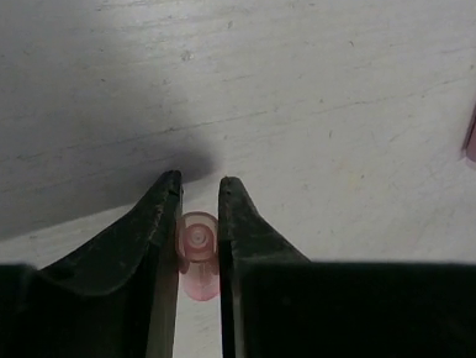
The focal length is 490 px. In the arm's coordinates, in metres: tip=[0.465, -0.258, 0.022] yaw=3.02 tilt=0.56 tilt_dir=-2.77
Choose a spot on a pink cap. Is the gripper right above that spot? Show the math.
Pink cap: pixel (197, 226)
Where the gripper would land: (193, 173)
Gap right in the picture ≈ -0.008 m
Gap up in the picture ≈ -0.002 m
Picture right, in the arm's axes = (cos(yaw), sin(yaw)) = (cos(3.02), sin(3.02)) = (-0.993, 0.121)
Picture up, in the arm's axes = (-sin(yaw), cos(yaw)) = (-0.121, -0.993)
Move = gap right × picture right + gap up × picture up = -0.008 × (-0.993, 0.121) + (-0.002) × (-0.121, -0.993) = (0.008, 0.001) m
Goal = tip + move = (0.465, -0.258) + (0.008, 0.001) = (0.473, -0.257) m
Length of the move = √(0.008² + 0.001²) = 0.008 m
Lined up (within 0.02 m)? 0.008 < 0.02, so yes
